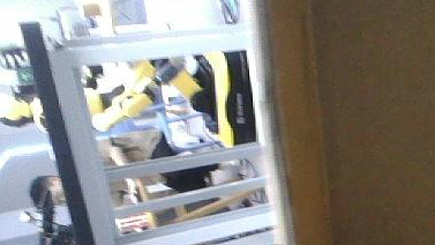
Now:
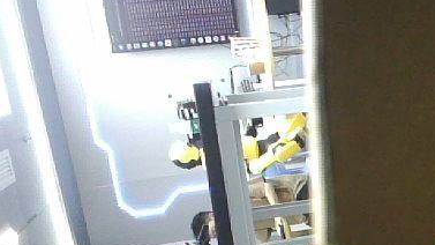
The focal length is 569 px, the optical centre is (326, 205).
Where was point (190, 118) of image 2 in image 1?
[17, 67]
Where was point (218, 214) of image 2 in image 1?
[66, 179]
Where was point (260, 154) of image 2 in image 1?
[104, 108]
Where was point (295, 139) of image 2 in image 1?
[145, 91]
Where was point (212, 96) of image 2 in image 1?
[44, 40]
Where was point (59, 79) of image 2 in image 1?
out of view
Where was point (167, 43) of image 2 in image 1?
out of view
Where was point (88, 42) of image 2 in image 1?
out of view
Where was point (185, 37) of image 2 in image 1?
out of view
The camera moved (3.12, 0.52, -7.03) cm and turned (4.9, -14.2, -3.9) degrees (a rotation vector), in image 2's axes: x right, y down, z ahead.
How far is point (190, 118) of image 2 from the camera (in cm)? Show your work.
Same point in image 1: (17, 67)
Lens distortion: small
With the camera's turn undone = (17, 67) rotated by (-4.9, 14.2, 3.9) degrees = (192, 114)
Disparity in y = 114 - 118 = -4 px, too small to triangulate
Estimated depth ≈ 248.2 cm
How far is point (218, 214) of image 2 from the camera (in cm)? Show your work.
Same point in image 1: (66, 179)
Lens distortion: small
With the camera's turn undone = (66, 179) rotated by (-4.9, 14.2, 3.9) degrees = (223, 216)
Disparity in x = 223 - 218 = 5 px, too small to triangulate
Estimated depth ≈ 177.0 cm
